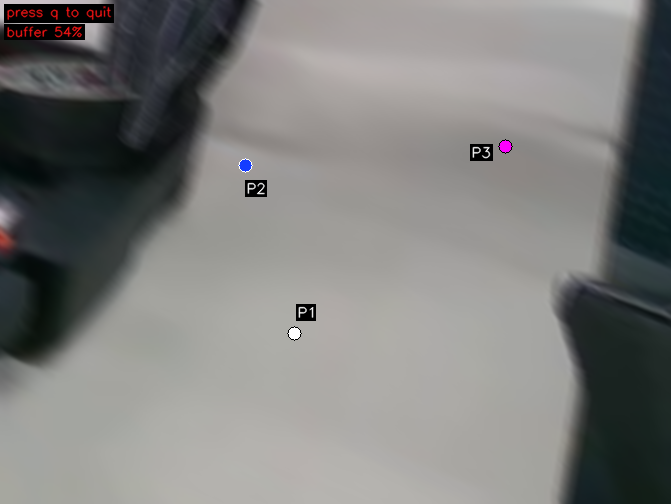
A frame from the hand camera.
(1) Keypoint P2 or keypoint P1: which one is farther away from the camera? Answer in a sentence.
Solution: The more distant is keypoint P2.
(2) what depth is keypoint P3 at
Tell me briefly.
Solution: Maybe 0.342 m.
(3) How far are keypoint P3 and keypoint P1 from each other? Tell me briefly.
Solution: 0.137 m
